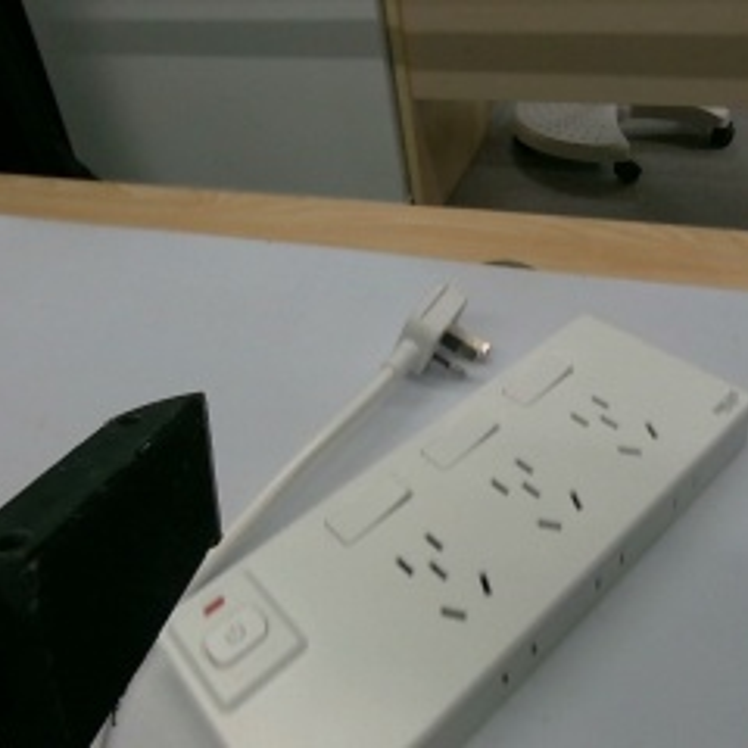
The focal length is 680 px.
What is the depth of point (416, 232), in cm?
46.9
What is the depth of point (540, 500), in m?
0.232
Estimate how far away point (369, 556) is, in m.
0.221
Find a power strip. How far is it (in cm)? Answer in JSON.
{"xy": [375, 628], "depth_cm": 20.2}
